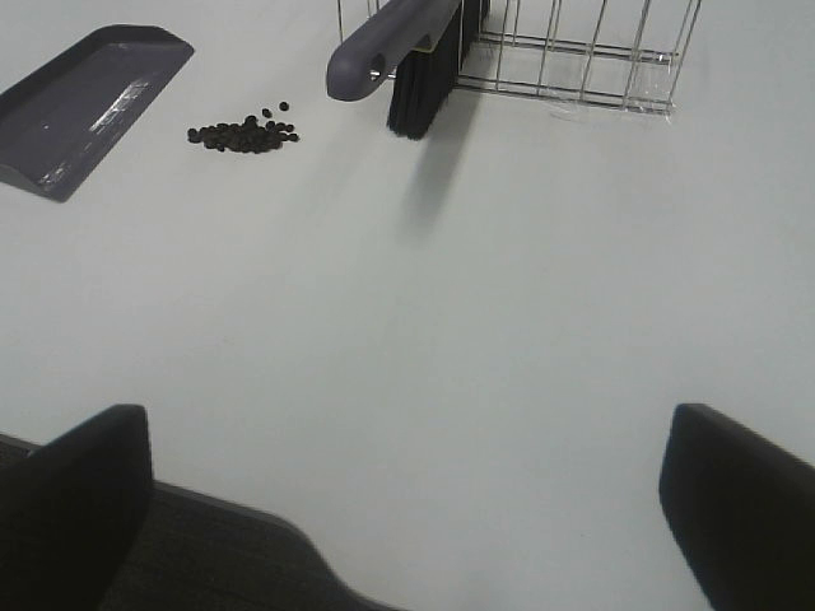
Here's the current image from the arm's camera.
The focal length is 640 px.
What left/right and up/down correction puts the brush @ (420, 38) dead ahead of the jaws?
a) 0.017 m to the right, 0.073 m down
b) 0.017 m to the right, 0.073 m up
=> b
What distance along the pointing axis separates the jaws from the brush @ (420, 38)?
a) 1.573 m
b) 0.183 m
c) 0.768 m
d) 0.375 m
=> d
